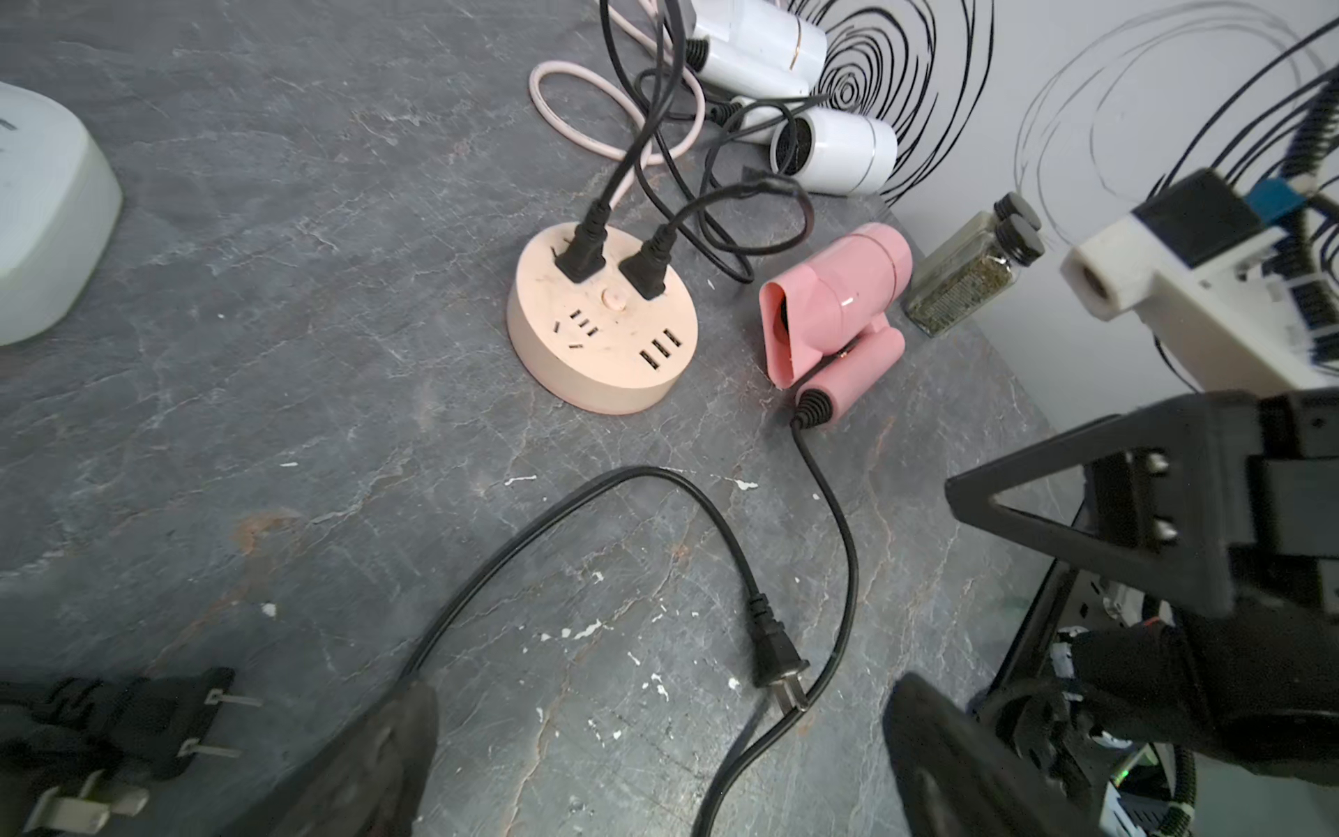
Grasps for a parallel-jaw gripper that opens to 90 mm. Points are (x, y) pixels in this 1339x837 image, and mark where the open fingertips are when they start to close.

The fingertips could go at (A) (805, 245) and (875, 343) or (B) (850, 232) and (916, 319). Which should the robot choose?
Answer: A

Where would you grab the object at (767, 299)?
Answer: [[802, 254], [871, 341]]

